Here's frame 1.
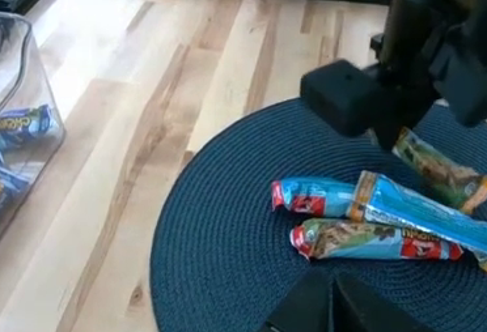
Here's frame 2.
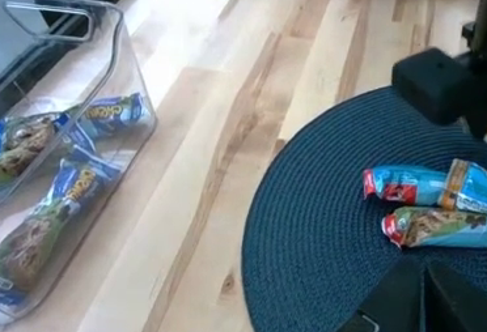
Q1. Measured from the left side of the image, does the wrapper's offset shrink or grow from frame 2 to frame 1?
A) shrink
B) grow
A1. A

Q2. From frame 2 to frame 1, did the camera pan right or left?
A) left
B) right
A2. B

